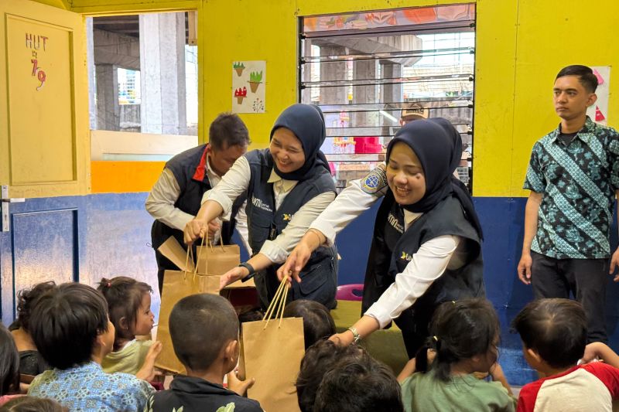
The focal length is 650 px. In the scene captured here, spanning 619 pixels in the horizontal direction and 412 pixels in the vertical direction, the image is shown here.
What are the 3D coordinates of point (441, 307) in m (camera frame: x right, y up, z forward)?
(0.42, -0.33, 2.09)

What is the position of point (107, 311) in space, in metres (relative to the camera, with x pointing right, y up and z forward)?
(-0.61, -0.32, 1.96)

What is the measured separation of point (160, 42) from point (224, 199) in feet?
29.3

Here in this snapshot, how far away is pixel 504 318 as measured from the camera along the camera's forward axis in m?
4.07

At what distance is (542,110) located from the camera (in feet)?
13.1

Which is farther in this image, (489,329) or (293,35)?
(293,35)

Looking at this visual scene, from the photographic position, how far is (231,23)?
4.63 m

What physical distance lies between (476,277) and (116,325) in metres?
1.36

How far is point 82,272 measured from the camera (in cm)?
489

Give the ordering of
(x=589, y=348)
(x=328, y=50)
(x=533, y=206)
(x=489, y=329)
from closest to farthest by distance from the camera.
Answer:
(x=489, y=329) → (x=589, y=348) → (x=533, y=206) → (x=328, y=50)

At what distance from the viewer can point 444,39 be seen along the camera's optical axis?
14.2 ft

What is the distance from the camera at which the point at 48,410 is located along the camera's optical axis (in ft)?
4.49

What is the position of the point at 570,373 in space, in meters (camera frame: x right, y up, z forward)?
(0.74, -0.47, 1.83)

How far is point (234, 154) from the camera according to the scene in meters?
3.15

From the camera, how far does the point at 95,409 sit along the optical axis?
68.4 inches

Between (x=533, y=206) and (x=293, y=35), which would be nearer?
(x=533, y=206)

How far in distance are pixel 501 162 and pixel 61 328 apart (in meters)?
3.01

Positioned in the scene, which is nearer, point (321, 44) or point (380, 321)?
point (380, 321)

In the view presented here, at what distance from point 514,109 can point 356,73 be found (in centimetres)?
149

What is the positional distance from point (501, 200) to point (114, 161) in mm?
3830

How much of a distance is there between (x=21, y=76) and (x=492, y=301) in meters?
3.39

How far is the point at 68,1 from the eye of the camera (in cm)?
492

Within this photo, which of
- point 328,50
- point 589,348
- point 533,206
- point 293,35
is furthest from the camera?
point 328,50
